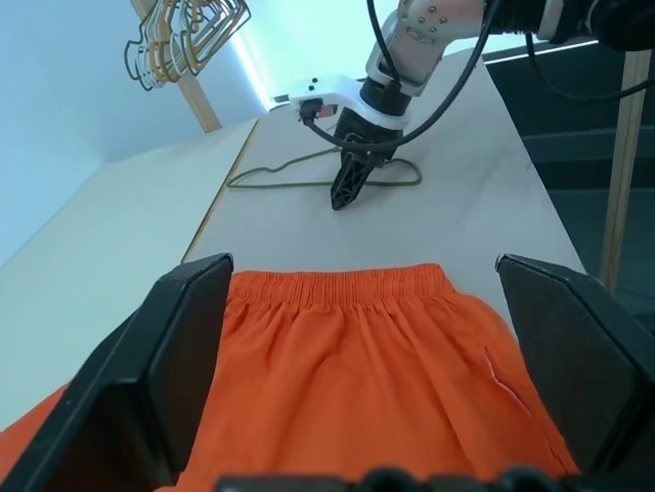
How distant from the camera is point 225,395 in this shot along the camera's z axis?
0.960 ft

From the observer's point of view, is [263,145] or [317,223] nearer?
[317,223]

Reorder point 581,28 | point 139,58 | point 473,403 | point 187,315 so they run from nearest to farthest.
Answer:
point 187,315 → point 473,403 → point 581,28 → point 139,58

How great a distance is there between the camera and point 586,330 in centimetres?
6.9

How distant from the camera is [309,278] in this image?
1.136ft

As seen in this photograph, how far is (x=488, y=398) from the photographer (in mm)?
223

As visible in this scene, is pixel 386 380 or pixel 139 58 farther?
pixel 139 58

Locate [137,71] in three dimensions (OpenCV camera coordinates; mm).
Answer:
(-314, -291, 661)

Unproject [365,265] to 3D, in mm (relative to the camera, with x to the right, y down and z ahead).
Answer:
(33, 16, 358)

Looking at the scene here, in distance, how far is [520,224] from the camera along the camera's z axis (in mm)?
326

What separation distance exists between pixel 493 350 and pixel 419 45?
10.16 inches

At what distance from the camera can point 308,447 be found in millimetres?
239

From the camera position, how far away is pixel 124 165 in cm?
82.8

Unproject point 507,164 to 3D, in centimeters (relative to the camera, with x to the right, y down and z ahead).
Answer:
(17.3, -8.0, 38.8)

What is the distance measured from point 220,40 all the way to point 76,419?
77.4cm

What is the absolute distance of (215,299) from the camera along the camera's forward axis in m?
0.090

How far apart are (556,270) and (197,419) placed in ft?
0.256

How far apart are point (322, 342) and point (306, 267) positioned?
0.104 meters

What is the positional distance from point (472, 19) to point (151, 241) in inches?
17.62

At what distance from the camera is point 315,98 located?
393 millimetres

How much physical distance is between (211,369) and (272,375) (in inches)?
8.46

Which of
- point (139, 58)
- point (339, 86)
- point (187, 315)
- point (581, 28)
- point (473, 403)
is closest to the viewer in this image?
point (187, 315)
